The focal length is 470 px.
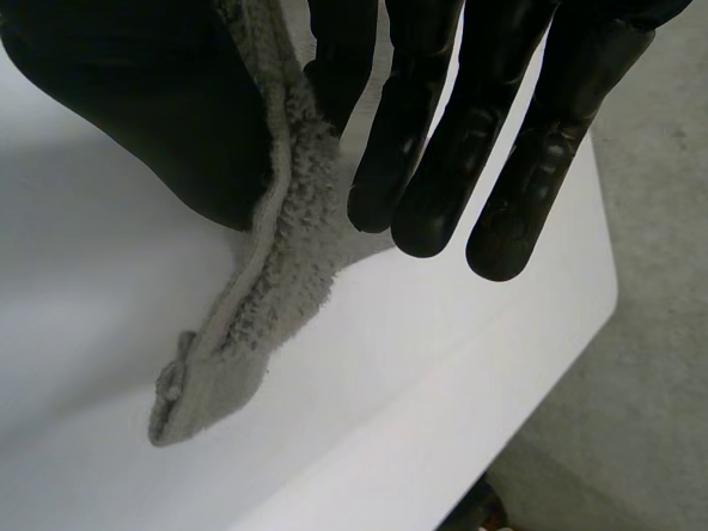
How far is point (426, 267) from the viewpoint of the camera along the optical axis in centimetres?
39.8

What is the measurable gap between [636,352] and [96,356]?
789 mm

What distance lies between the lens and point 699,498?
2.478 feet

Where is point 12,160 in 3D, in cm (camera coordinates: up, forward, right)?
(4.3, 19.1, -14.0)

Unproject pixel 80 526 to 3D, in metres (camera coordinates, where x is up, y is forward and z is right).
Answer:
(-0.121, 0.214, -0.126)

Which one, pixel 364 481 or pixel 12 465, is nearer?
pixel 12 465

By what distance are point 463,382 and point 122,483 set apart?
0.976 feet

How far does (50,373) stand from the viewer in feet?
0.67

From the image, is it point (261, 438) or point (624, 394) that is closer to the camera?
point (261, 438)

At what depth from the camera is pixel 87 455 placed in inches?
8.49

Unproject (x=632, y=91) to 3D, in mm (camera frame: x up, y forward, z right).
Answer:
(240, 645, 383)

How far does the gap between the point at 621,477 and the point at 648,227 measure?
0.47 m

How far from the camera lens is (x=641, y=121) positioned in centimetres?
64.9

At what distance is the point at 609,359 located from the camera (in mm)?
787

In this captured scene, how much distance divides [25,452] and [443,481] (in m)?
0.32

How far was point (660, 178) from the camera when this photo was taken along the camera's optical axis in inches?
25.78

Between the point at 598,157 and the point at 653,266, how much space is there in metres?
0.18

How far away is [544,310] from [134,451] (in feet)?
1.52

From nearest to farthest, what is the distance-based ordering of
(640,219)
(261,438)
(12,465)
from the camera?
(12,465) < (261,438) < (640,219)

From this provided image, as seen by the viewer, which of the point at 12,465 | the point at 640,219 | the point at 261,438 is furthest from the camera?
the point at 640,219

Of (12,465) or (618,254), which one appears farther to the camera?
(618,254)

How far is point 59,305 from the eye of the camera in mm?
205

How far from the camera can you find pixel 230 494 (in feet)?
0.88
